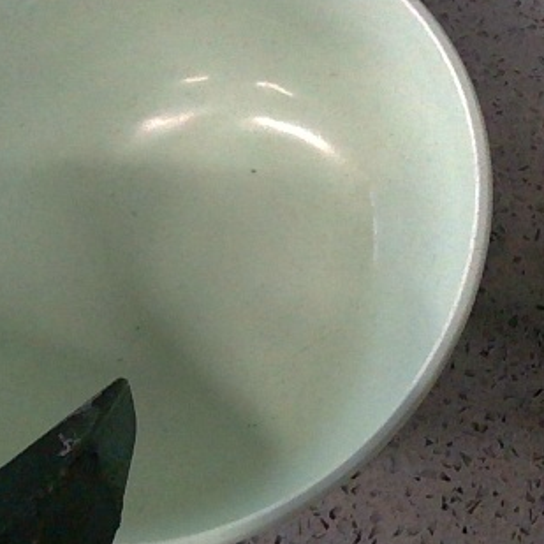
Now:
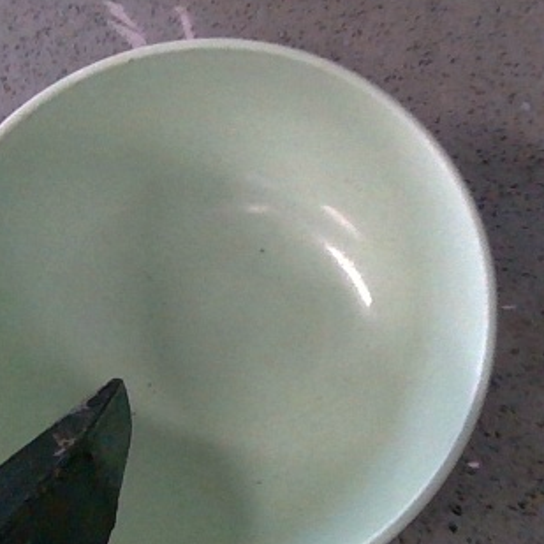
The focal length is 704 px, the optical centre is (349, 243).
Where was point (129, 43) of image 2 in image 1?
out of view
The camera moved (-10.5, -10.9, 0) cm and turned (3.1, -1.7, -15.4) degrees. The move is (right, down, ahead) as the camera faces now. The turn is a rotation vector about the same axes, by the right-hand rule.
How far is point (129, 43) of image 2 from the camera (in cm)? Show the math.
Same point in image 1: out of view, so can't triangulate
Depth by eye ≈ 29.0 cm
